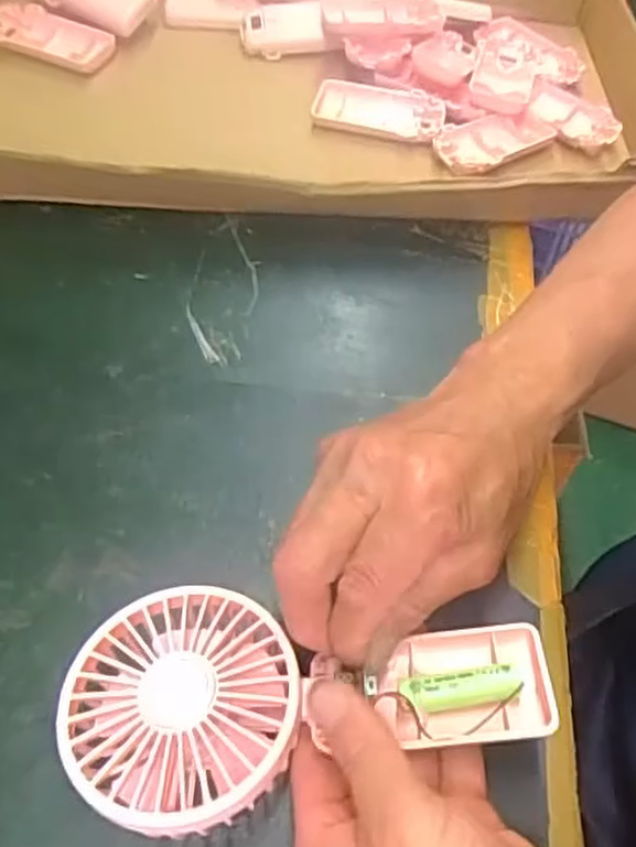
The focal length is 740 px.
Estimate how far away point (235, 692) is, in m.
0.274
